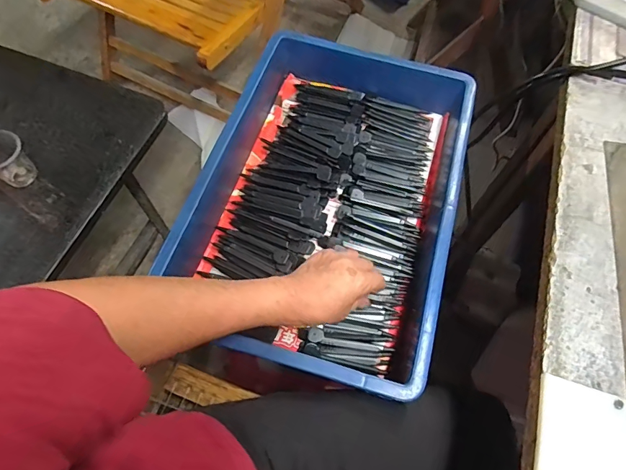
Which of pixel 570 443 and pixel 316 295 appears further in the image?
pixel 316 295

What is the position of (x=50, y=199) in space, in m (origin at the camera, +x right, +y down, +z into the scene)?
(-0.308, -0.042, 0.493)

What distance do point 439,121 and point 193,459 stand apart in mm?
527

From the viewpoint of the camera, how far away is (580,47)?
0.441 meters

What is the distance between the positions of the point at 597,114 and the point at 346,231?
0.289m

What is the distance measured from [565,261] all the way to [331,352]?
9.64 inches

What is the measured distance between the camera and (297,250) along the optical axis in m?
0.492

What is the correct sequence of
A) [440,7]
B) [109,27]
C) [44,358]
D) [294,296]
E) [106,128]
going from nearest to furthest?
[44,358], [294,296], [106,128], [109,27], [440,7]

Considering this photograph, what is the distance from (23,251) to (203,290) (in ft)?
0.866

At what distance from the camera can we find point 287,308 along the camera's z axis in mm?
378

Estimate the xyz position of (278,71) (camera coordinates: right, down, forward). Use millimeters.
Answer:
(-50, -241, 609)

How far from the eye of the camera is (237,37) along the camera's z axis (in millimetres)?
875

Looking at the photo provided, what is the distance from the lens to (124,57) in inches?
47.47

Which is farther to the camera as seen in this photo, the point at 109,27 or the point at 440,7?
the point at 440,7

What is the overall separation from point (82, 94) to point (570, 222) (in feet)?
1.930

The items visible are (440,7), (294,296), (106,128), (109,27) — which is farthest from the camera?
(440,7)

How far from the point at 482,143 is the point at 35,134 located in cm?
80.1

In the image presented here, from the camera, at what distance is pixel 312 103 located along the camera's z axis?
2.000 ft

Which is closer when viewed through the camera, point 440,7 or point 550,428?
point 550,428

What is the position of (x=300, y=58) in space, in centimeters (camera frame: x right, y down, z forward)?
(-1.9, -26.2, 61.3)

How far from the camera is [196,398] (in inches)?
17.90

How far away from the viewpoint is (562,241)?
344 millimetres

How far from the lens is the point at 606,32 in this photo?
45.6 cm
